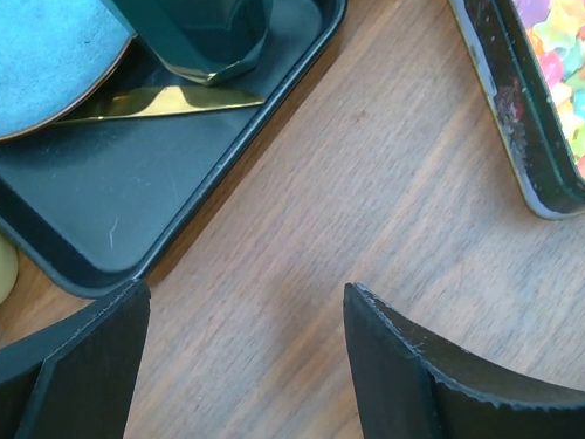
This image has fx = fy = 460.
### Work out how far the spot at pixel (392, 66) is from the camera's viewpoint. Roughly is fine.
27 centimeters.

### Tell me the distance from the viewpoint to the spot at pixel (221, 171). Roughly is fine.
24 centimeters.

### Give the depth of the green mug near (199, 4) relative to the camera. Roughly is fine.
19 centimeters.

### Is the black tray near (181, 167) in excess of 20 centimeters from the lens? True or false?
True.

